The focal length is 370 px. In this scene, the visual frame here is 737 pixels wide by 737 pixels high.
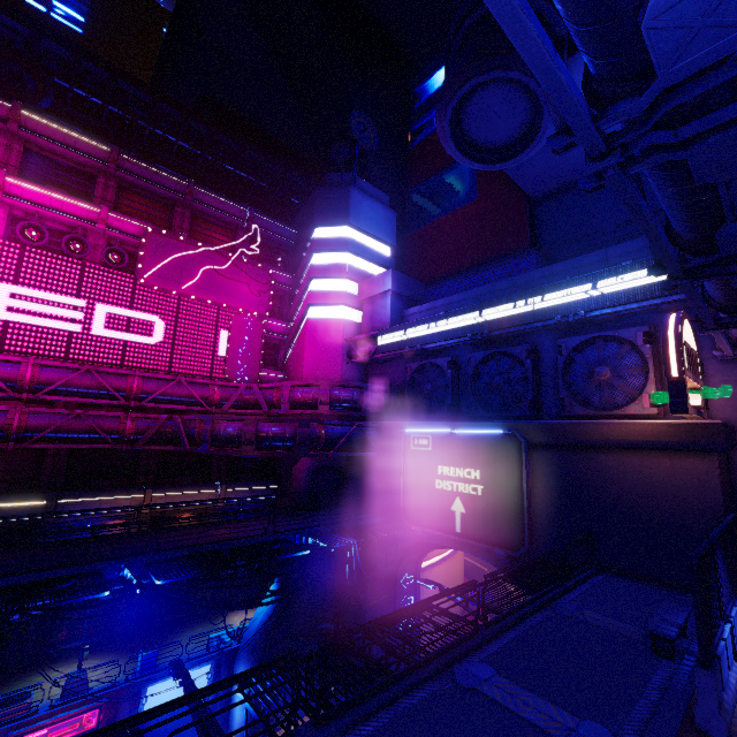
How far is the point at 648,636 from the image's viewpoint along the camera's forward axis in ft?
31.7

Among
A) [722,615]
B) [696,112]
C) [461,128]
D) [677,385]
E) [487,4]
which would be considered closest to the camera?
[487,4]

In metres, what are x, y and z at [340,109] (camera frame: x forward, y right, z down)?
(42.94, -3.29, -30.12)

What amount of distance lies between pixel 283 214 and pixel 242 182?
17.7ft

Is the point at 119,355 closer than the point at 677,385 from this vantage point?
No

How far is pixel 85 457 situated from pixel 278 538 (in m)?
15.3

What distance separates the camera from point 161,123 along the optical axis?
34469mm

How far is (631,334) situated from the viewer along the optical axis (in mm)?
16938

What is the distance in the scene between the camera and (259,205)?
41.4m

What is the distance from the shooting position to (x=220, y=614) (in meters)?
27.4

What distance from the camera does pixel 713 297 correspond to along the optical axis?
35.8ft

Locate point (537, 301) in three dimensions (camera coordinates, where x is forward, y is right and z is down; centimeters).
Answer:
(1905, 872, -348)

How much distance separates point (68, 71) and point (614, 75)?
42.0 m

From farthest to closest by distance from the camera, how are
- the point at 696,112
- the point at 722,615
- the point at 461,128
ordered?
the point at 461,128, the point at 722,615, the point at 696,112

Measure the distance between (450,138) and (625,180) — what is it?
55.3ft

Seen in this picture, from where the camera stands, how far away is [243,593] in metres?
29.7

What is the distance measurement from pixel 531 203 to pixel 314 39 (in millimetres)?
32247

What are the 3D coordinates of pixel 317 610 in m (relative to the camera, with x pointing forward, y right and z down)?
(24.89, -3.46, 16.37)

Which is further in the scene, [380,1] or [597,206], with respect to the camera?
[380,1]

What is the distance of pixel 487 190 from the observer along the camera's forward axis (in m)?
32.5

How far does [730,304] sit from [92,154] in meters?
35.2

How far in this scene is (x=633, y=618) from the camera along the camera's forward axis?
420 inches
